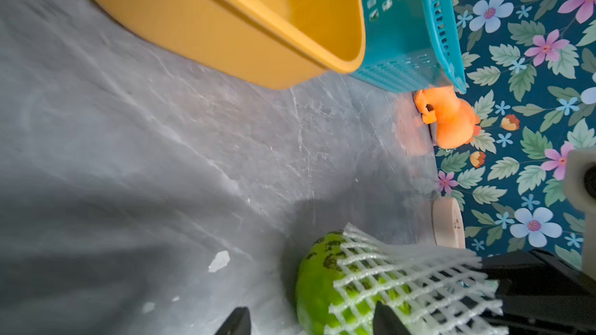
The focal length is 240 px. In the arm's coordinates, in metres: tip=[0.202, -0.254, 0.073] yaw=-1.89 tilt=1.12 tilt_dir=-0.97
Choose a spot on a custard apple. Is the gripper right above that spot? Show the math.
Custard apple: pixel (313, 297)
Where the gripper would land: (228, 304)
Error right in the picture ≈ 0.038 m
Error up in the picture ≈ 0.003 m
Picture right, in the arm's axes = (cos(yaw), sin(yaw)) = (cos(-1.89), sin(-1.89)) = (-0.314, -0.949)
Picture up, in the arm's axes = (-sin(yaw), cos(yaw)) = (0.949, -0.314)
Move = error right × picture right + error up × picture up = 0.038 × (-0.314, -0.949) + 0.003 × (0.949, -0.314) = (-0.009, -0.037) m
Goal = tip + move = (0.202, -0.254) + (-0.009, -0.037) = (0.193, -0.291) m
Distance to move = √((-0.009)² + (-0.037)²) = 0.038 m
Lined up (within 0.02 m)? 0.038 ≥ 0.02, so no
